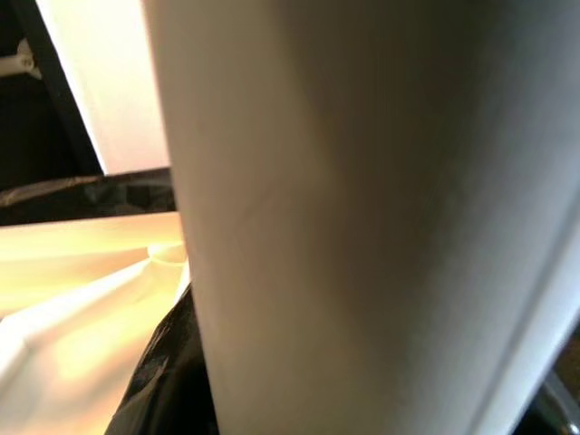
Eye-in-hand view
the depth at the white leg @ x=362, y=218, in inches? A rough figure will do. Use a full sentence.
As far as I can tell, the white leg @ x=362, y=218 is 2 in from the camera.
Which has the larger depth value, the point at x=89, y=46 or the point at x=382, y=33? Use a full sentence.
Between the point at x=89, y=46 and the point at x=382, y=33, the object deeper in the scene is the point at x=89, y=46.
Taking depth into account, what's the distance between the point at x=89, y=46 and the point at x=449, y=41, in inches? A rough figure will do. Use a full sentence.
A string stretched from the point at x=89, y=46 to the point at x=449, y=41 would measure 24 in.
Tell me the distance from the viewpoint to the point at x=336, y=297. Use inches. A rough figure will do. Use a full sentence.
In camera coordinates, the point at x=336, y=297 has a depth of 2 in.
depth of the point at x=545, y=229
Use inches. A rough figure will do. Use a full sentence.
The point at x=545, y=229 appears at a camera distance of 2 in.
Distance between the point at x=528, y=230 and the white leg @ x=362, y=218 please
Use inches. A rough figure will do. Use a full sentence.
The straight-line distance between the point at x=528, y=230 and the white leg @ x=362, y=218 is 1 in.
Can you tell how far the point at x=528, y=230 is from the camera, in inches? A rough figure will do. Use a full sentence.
The point at x=528, y=230 appears at a camera distance of 2 in.
